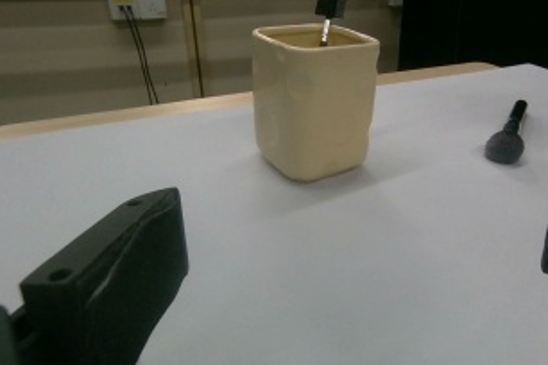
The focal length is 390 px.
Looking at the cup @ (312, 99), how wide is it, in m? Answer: 0.095 meters
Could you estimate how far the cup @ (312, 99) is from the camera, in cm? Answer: 27.6 centimeters
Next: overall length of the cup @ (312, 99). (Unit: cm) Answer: 13.6 centimeters
